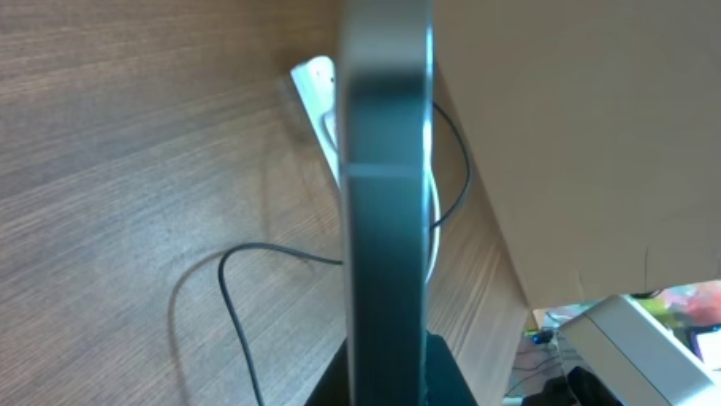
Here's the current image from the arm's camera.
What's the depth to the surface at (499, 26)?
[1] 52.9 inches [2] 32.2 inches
2

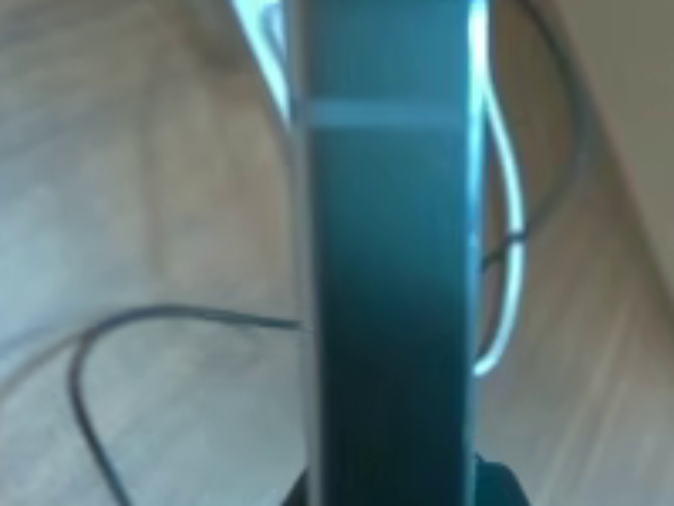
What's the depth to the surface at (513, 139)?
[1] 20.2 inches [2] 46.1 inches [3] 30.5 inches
3

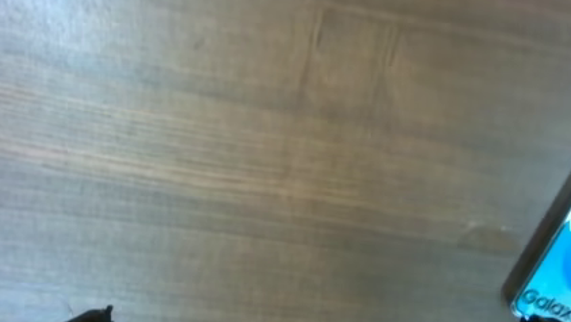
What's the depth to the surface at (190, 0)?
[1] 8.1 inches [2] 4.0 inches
1

